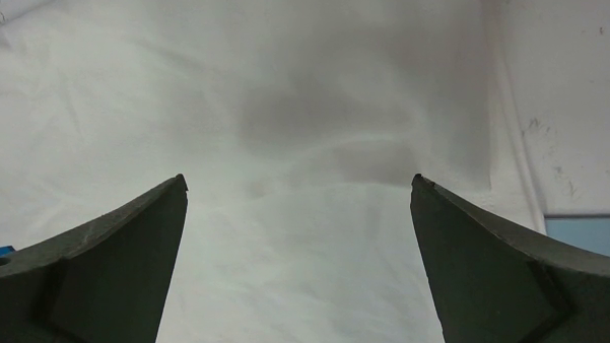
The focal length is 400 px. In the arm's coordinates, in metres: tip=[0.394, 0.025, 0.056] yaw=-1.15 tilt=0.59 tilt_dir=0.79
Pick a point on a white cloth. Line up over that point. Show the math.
White cloth: pixel (294, 61)
Going straight down, the gripper lands at: (318, 148)
Error right in the image ≈ -0.011 m
Error up in the image ≈ 0.041 m
Image right, in the arm's axes = (cos(yaw), sin(yaw)) = (cos(-1.15), sin(-1.15)) = (0.408, -0.913)
Image up, in the arm's axes = (-sin(yaw), cos(yaw)) = (0.913, 0.408)
Move = error right · image right + error up · image up = -0.011 · (0.408, -0.913) + 0.041 · (0.913, 0.408) = (0.033, 0.027) m
New position = tip + move = (0.394, 0.025) + (0.033, 0.027) = (0.427, 0.052) m
Length of the move = √(0.033² + 0.027²) = 0.043 m
Already lined up (within 0.02 m)? 0.043 ≥ 0.02, so no
